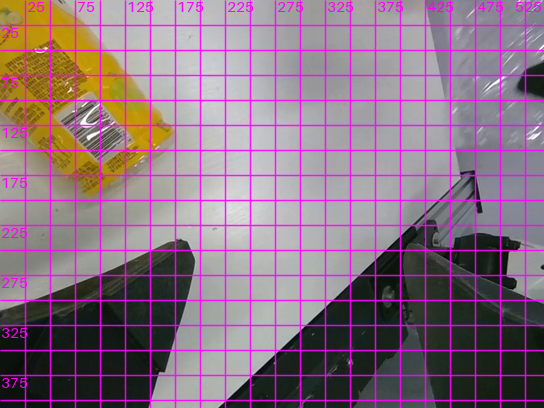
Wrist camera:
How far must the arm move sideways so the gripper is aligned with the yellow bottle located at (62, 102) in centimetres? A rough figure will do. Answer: 12 centimeters left, roughly.
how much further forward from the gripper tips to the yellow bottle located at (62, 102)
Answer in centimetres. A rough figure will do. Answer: 8 centimeters.
